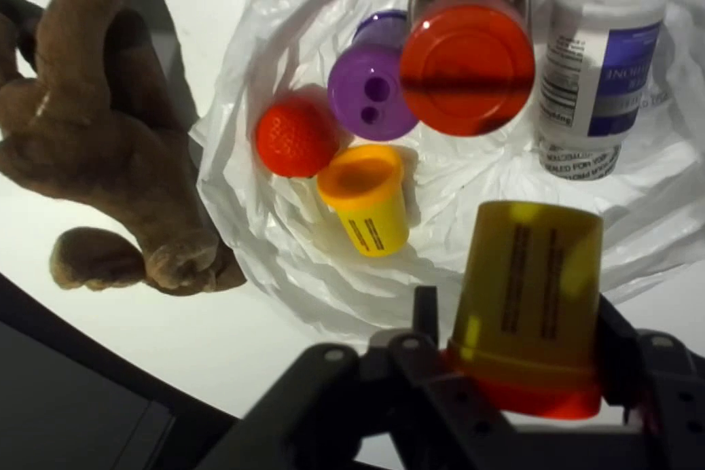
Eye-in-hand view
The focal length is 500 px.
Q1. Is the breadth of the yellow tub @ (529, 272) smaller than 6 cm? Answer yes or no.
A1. Yes.

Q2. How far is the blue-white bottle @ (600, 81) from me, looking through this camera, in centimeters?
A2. 21.6 cm.

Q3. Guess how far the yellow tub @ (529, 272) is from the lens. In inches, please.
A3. 5.5 in.

